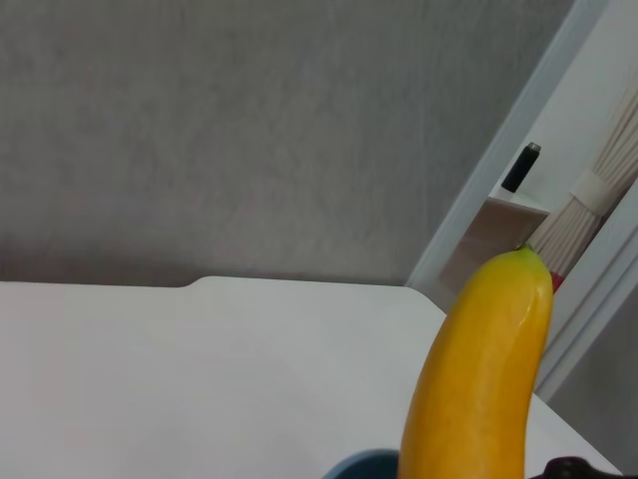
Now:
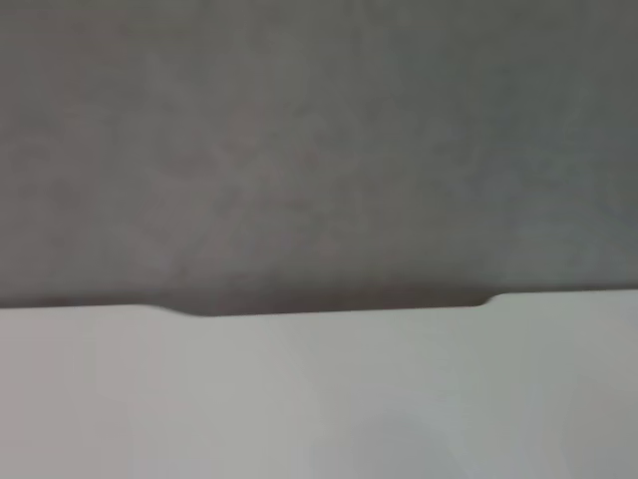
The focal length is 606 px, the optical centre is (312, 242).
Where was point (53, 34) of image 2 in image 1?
out of view
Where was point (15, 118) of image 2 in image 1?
out of view
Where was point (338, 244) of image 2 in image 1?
[13, 186]
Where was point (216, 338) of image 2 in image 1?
out of view
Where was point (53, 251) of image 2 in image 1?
out of view
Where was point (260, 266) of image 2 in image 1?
out of view
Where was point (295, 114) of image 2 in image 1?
out of view
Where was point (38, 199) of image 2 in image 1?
out of view
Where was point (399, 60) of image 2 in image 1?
out of view
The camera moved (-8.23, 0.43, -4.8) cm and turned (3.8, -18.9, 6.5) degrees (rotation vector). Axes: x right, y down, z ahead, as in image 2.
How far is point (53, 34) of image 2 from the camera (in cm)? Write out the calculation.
Match in image 1: out of view, so can't triangulate
Depth by eye ≈ 36.3 cm
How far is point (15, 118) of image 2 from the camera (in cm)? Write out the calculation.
Match in image 1: out of view, so can't triangulate
Depth by eye ≈ 38.7 cm
